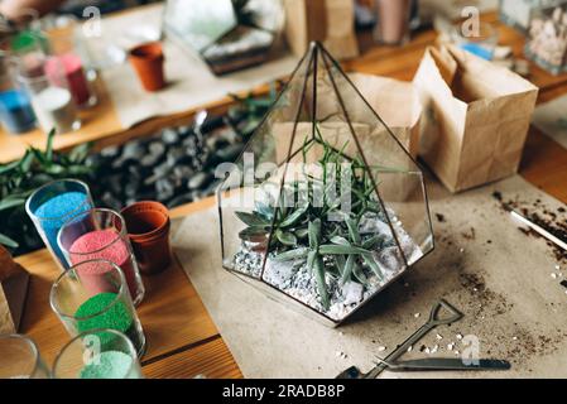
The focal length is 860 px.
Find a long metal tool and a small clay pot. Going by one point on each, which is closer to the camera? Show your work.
Long metal tool: pixel (446, 364), depth ≈ 65.4 cm
Small clay pot: pixel (149, 235), depth ≈ 72.9 cm
Comparison: 65.4 < 72.9
Closer to the camera: long metal tool
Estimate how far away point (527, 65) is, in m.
0.98
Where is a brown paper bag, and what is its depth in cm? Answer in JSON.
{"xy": [471, 118], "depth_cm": 75.6}
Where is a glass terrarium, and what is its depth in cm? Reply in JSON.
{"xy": [323, 197], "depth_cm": 70.3}
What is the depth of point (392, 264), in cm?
69.7
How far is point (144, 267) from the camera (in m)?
0.75
